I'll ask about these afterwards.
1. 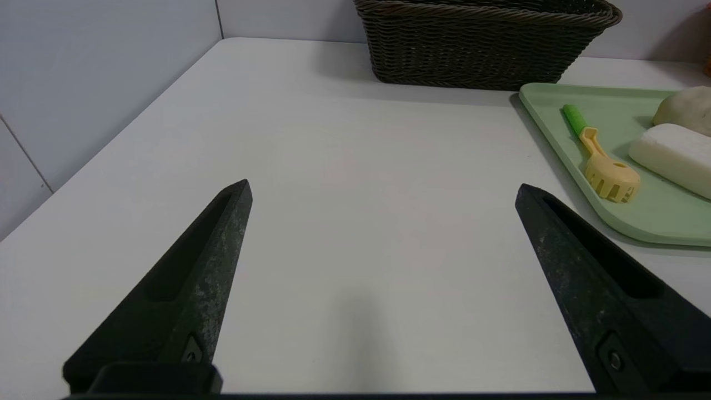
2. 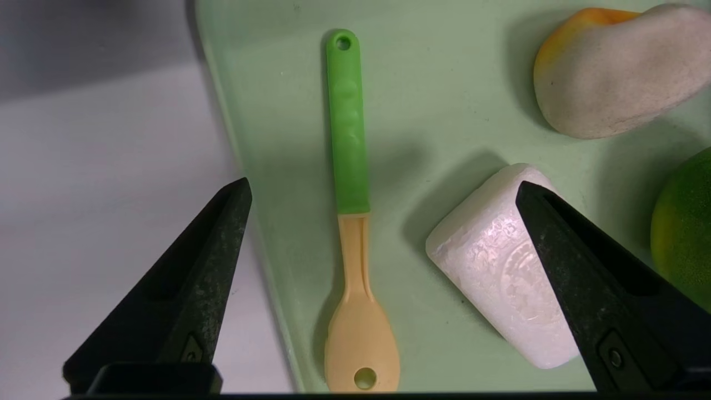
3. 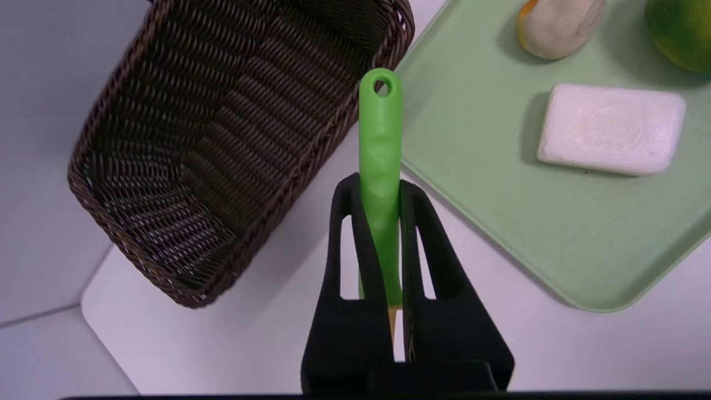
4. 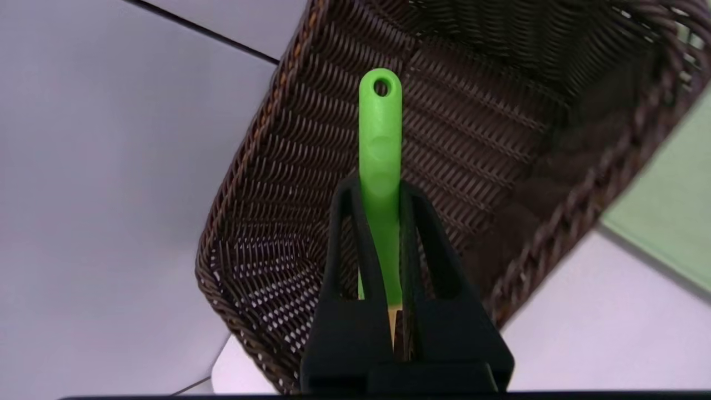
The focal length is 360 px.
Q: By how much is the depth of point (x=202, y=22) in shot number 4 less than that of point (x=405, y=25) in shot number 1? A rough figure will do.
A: 20 centimeters.
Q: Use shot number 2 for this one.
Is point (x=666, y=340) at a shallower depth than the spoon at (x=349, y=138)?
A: Yes.
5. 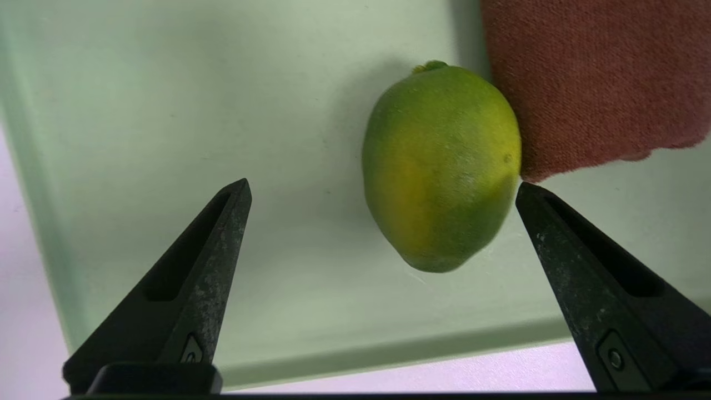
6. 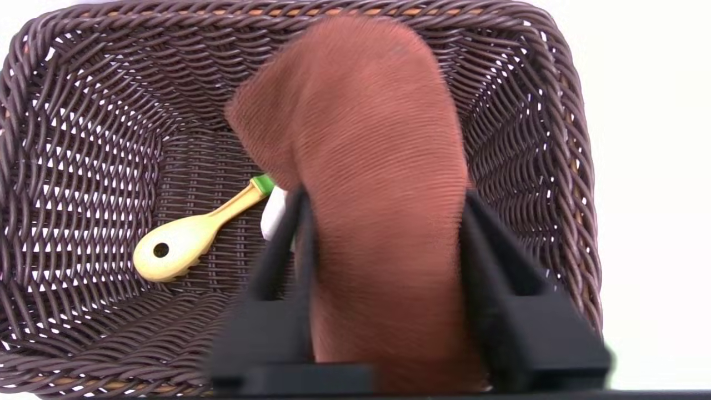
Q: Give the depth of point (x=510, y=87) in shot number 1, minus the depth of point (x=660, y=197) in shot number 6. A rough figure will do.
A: 19 centimeters.
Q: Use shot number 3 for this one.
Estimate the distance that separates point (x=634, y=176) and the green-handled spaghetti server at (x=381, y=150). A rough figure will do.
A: 26 centimeters.
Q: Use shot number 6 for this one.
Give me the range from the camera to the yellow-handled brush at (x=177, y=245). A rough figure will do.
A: 24 centimeters.
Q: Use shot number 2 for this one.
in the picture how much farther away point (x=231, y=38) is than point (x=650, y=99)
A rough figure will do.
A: 2 centimeters.
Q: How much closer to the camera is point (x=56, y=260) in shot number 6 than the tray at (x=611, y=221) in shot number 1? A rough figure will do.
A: 6 centimeters.
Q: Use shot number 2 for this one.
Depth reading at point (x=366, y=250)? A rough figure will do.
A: 16 centimeters.
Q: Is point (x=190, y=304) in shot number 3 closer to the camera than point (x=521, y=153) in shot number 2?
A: No.
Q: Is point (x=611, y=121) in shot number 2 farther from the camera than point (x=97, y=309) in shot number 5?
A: No.
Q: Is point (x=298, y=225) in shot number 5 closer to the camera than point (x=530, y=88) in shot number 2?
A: No.
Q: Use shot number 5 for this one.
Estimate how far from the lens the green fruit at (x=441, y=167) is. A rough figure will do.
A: 12 centimeters.
